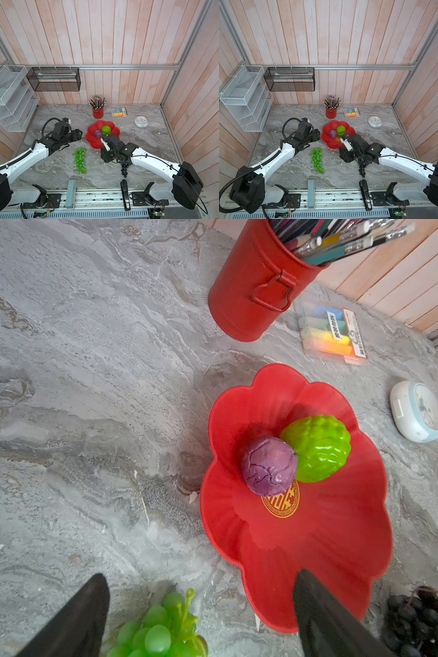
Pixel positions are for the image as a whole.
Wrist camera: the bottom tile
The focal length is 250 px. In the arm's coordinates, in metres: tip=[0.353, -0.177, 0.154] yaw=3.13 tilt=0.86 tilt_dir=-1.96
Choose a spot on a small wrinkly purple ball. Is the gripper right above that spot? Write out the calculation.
Small wrinkly purple ball: at (269, 465)
Spot straight below the gripper: (135, 555)
Offset right in the picture ≈ 0.112 m
Offset up in the picture ≈ 0.073 m
Picture right, in the arm's axes = (cos(yaw), sin(yaw)) = (cos(3.13), sin(3.13)) = (-1.000, 0.012)
Picture up, in the arm's axes = (-sin(yaw), cos(yaw)) = (-0.012, -1.000)
Move = offset right × picture right + offset up × picture up = 0.112 × (-1.000, 0.012) + 0.073 × (-0.012, -1.000) = (-0.113, -0.072) m
Goal = tip + move = (0.353, -0.177) + (-0.113, -0.072) = (0.240, -0.249) m
Length of the move = √((-0.113)² + (-0.072)²) = 0.134 m
Lined up (within 0.02 m)? 0.134 ≥ 0.02, so no
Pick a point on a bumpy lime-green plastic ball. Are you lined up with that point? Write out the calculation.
Bumpy lime-green plastic ball: at (318, 446)
Spot straight below the gripper: (135, 555)
Offset right in the picture ≈ 0.168 m
Offset up in the picture ≈ 0.095 m
Picture right, in the arm's axes = (cos(yaw), sin(yaw)) = (cos(3.13), sin(3.13)) = (-1.000, 0.012)
Picture up, in the arm's axes = (-sin(yaw), cos(yaw)) = (-0.012, -1.000)
Move = offset right × picture right + offset up × picture up = 0.168 × (-1.000, 0.012) + 0.095 × (-0.012, -1.000) = (-0.169, -0.093) m
Goal = tip + move = (0.353, -0.177) + (-0.169, -0.093) = (0.184, -0.270) m
Length of the move = √((-0.169)² + (-0.093)²) = 0.193 m
Lined up (within 0.02 m)? 0.193 ≥ 0.02, so no
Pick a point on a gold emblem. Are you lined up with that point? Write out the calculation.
Gold emblem: at (283, 505)
Spot straight below the gripper: (135, 555)
Offset right in the picture ≈ 0.169 m
Offset up in the picture ≈ 0.045 m
Picture right, in the arm's axes = (cos(yaw), sin(yaw)) = (cos(3.13), sin(3.13)) = (-1.000, 0.012)
Picture up, in the arm's axes = (-sin(yaw), cos(yaw)) = (-0.012, -1.000)
Move = offset right × picture right + offset up × picture up = 0.169 × (-1.000, 0.012) + 0.045 × (-0.012, -1.000) = (-0.170, -0.043) m
Goal = tip + move = (0.353, -0.177) + (-0.170, -0.043) = (0.183, -0.220) m
Length of the move = √((-0.170)² + (-0.043)²) = 0.175 m
Lined up (within 0.02 m)? 0.175 ≥ 0.02, so no
